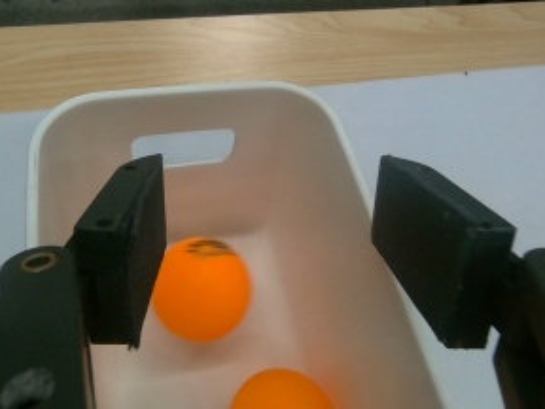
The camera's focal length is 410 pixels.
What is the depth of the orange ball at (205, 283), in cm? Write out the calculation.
Actual size ≈ 4.1 cm
Edge pixels: (187, 338), (219, 241)
Apparent size = √((219 − 187)² + (338 − 241)²) = 102 px
Depth = focal length × actual size / apparent size = 410 × 4.1 / 102 = 16.5 cm
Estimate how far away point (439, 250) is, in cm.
7.7
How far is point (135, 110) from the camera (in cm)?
14.1
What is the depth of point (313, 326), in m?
0.170
